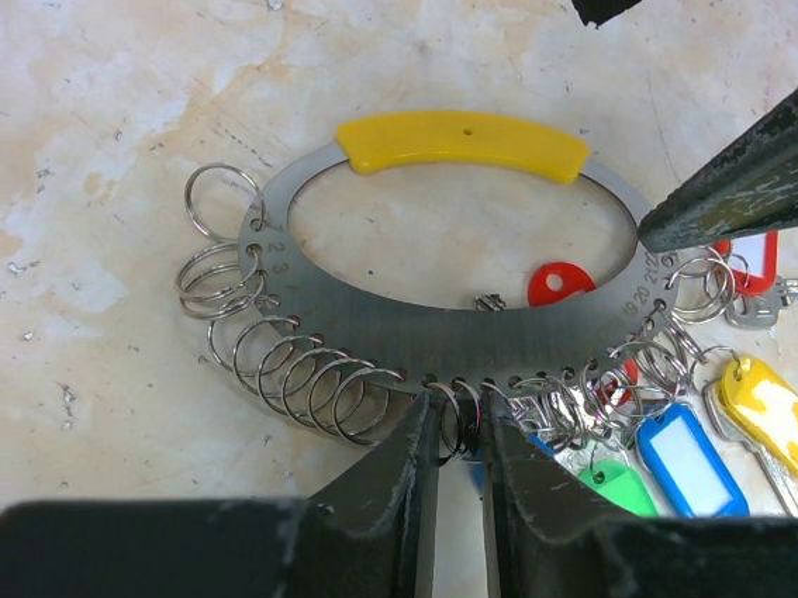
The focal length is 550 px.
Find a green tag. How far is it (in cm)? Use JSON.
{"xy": [614, 480], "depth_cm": 15.7}
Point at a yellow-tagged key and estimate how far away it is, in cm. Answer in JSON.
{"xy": [762, 403], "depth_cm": 17.4}
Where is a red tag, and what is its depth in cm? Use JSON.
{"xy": [757, 251], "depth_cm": 18.9}
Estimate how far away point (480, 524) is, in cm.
15.4
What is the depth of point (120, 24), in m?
0.166
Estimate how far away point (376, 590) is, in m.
0.053
